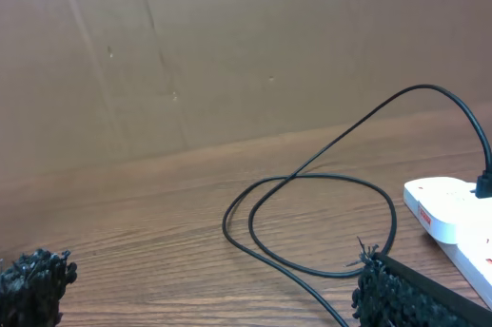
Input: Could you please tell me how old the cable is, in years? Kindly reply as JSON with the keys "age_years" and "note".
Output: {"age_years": null, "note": "The cable's age can't be told from the photo."}
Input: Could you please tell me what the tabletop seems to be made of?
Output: Wood, or a wood-look material
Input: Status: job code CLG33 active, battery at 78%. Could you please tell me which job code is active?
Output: The active job code is CLG33.
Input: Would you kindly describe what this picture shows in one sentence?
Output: A looped black cable lies on a brown wood-grain surface and leads up to a white object at the right, with two dark, bristly gripper fingers at the bottom corners and a plain tan panel behind.
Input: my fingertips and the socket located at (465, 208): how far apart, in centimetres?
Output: 27.2
